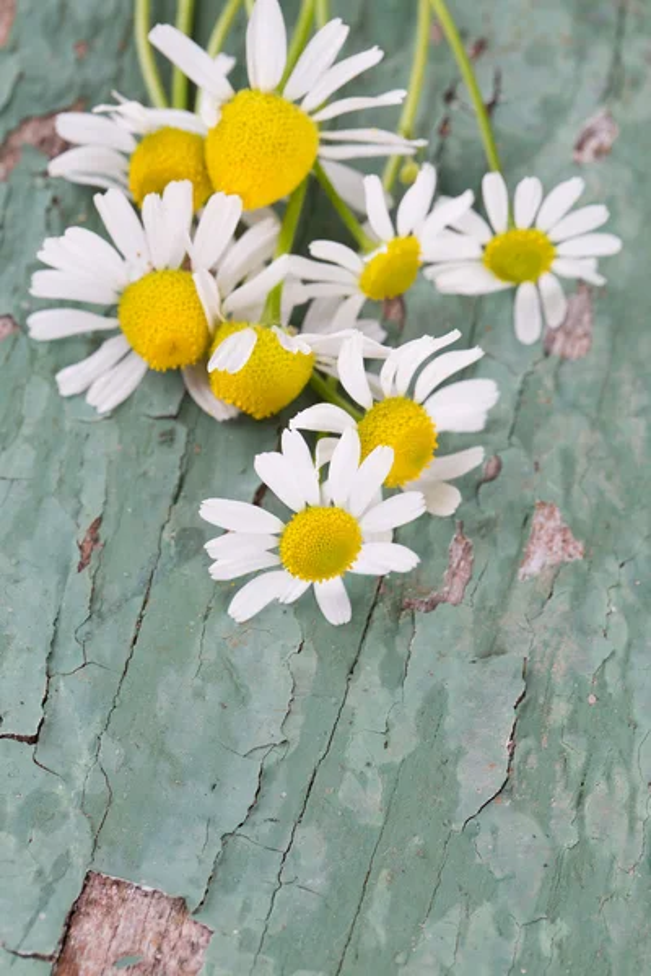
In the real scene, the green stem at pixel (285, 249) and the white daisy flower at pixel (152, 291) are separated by 0.5 inches, point to point.
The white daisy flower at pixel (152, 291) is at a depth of 5.3 inches.
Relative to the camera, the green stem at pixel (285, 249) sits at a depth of 5.4 inches.
